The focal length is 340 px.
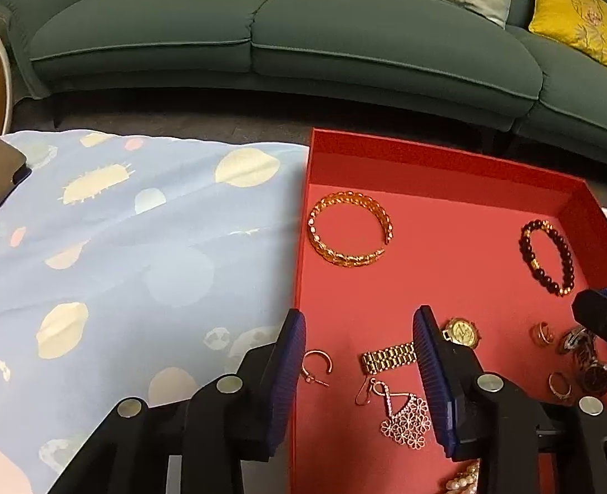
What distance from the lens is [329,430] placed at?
0.502 feet

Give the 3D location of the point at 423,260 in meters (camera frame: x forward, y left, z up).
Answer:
(0.220, -0.079, -0.009)

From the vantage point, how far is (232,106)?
3.278 feet

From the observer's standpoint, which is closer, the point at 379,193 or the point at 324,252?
the point at 324,252

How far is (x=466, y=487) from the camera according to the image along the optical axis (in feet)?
0.401

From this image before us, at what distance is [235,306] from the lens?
0.193m

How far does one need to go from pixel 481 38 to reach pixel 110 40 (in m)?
0.900

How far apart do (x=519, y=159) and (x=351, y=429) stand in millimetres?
1125

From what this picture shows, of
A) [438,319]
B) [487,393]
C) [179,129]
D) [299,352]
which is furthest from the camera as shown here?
[179,129]

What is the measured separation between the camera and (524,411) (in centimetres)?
6.0

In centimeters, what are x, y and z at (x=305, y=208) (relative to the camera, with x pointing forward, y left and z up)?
(18.3, -0.1, 2.1)

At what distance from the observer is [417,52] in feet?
2.035

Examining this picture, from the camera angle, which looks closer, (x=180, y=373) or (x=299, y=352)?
(x=299, y=352)

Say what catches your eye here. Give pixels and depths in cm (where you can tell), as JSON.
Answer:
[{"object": "flower earring", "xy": [404, 411], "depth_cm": 15.9}, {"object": "dark bead bracelet", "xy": [548, 258]}, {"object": "gold watch", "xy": [462, 333], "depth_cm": 18.1}, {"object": "red tray", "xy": [442, 155], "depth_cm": 22.2}, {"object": "green sofa", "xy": [359, 27], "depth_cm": 62.0}, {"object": "gold bangle", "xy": [350, 235]}]

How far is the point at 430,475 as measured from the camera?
13.8 cm

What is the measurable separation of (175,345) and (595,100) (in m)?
1.036

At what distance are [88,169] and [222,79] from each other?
23.36 inches

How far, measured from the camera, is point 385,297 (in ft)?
0.659
